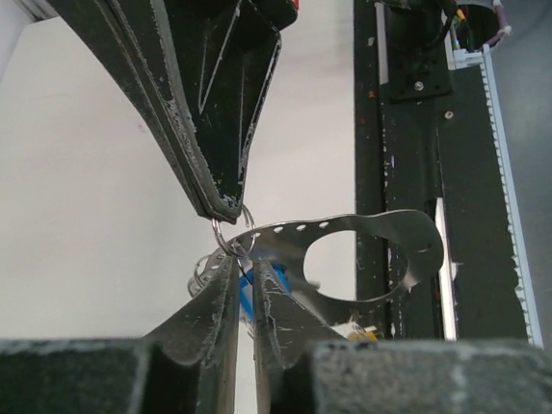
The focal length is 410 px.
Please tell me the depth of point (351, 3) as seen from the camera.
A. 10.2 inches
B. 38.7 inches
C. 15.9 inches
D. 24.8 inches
D.
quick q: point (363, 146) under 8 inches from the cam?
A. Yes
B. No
B.
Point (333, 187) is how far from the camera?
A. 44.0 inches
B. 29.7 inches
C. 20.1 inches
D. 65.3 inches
C.
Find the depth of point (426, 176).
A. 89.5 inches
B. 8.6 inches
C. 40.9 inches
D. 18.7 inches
D.
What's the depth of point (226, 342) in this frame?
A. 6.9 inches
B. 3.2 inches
B.
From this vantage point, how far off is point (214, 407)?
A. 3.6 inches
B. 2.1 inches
B.
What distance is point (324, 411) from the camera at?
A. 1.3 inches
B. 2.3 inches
A.
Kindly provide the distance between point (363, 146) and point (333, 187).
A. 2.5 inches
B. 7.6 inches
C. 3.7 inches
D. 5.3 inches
A.
